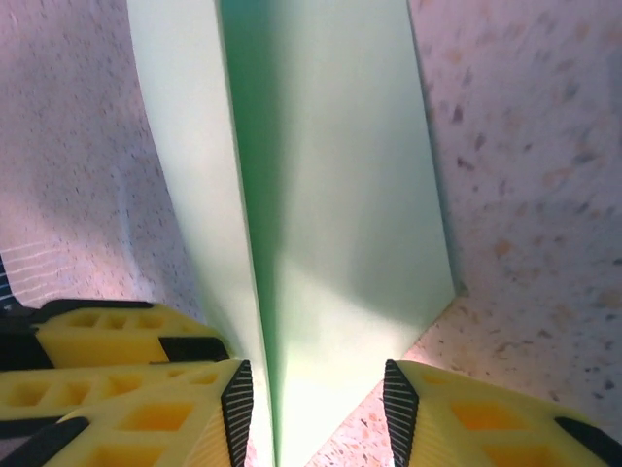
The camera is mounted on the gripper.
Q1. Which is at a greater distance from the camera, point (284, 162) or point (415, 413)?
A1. point (284, 162)

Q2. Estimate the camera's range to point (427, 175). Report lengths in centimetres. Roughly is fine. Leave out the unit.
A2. 9

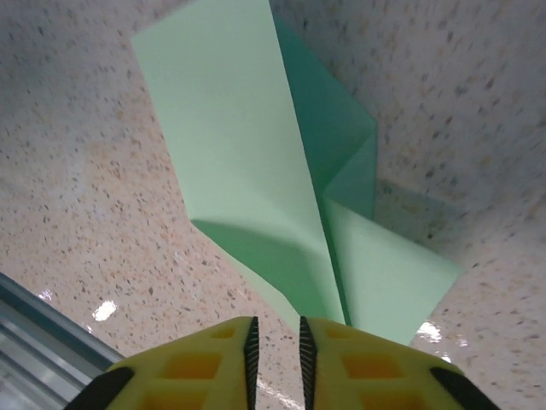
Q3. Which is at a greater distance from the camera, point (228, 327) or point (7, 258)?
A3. point (7, 258)

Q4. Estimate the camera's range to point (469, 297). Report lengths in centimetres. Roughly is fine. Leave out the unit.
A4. 15

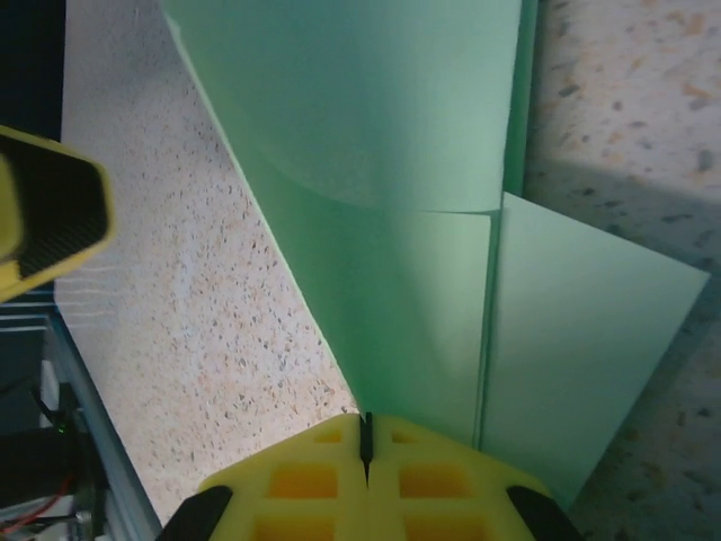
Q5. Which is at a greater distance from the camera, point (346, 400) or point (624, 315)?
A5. point (346, 400)

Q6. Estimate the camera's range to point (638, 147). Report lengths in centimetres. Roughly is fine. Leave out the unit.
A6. 7

